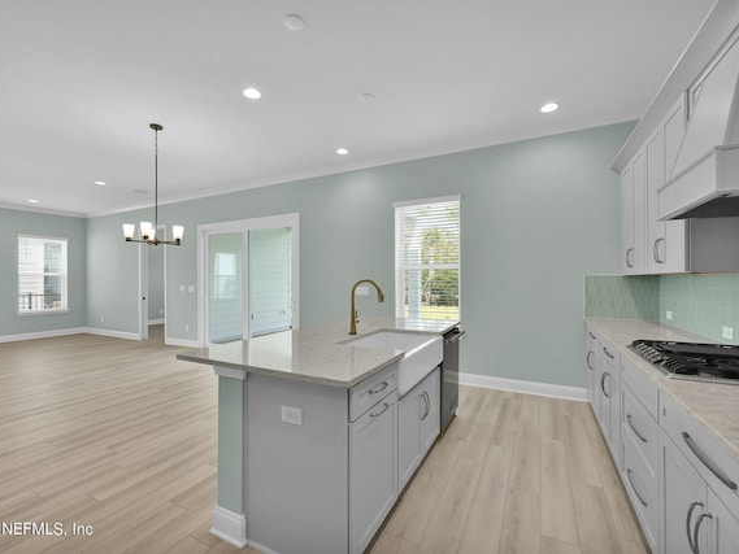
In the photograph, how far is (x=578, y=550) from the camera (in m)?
1.63

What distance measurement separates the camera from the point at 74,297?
7.95 metres

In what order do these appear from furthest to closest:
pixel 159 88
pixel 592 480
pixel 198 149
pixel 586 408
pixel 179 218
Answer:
pixel 179 218 > pixel 198 149 > pixel 586 408 > pixel 159 88 > pixel 592 480

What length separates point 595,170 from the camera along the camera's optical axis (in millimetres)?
3431

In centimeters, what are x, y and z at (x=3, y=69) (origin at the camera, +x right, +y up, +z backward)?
(-272, 154, -248)

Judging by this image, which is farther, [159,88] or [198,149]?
[198,149]

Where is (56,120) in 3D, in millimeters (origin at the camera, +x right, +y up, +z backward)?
(-3103, 1557, -3317)

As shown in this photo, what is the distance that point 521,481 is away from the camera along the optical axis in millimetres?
2169

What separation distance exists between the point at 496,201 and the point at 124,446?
418 cm

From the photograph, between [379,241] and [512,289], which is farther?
[379,241]

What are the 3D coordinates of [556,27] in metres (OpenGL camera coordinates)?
(1.19, 1.59, -2.18)

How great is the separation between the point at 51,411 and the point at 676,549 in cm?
470

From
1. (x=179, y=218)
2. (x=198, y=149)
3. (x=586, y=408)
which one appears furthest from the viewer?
(x=179, y=218)

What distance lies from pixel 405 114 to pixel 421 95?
1.19 feet

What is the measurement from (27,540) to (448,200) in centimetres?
420

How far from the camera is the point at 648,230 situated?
99.0 inches

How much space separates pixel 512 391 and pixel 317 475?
297cm

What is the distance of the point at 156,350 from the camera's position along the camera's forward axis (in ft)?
20.0

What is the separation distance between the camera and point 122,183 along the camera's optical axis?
5.60m

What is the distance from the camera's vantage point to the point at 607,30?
2207 millimetres

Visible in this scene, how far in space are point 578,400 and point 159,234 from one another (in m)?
8.20

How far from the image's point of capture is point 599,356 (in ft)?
8.78

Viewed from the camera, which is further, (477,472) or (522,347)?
(522,347)
